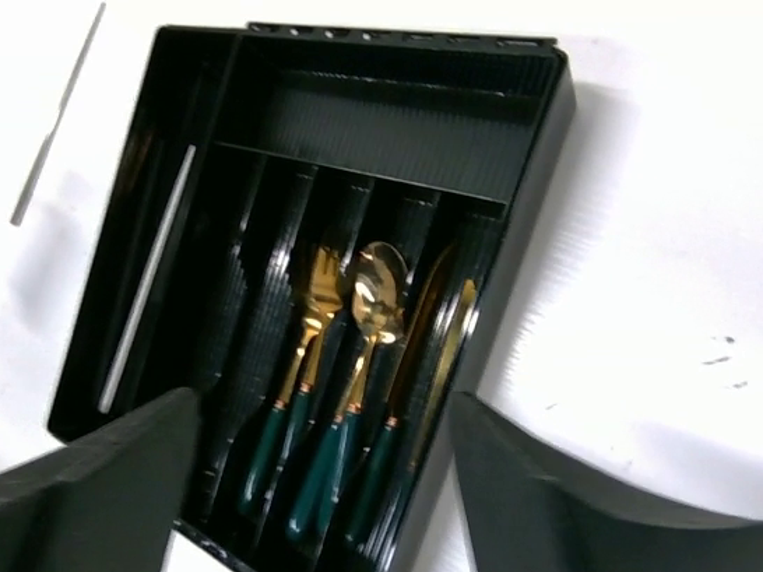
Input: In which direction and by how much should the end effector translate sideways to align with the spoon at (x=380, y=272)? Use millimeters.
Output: 26 right
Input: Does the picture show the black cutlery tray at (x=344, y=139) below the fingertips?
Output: no
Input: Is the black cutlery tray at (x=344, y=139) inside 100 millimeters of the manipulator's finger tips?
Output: no
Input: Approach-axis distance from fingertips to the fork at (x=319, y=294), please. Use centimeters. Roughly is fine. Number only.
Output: 16
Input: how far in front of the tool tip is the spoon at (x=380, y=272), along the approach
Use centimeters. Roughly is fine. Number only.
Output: 14
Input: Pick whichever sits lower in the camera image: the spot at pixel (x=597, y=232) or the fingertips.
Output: the fingertips
